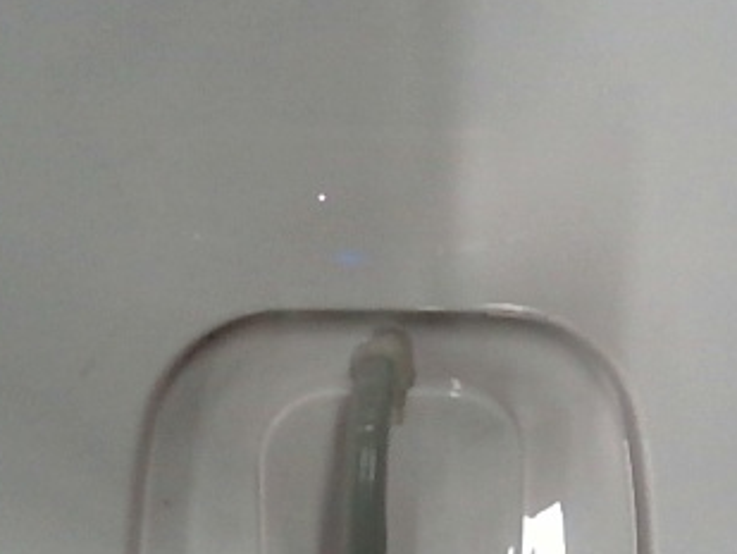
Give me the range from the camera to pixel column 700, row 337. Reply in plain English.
Pixel column 700, row 337 is at a depth of 15.8cm.
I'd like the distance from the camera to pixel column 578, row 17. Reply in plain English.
As far as I can tell, pixel column 578, row 17 is 15.7cm from the camera.
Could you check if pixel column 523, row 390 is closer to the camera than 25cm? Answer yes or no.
yes
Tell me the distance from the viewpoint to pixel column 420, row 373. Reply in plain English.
Pixel column 420, row 373 sits 16.3cm from the camera.
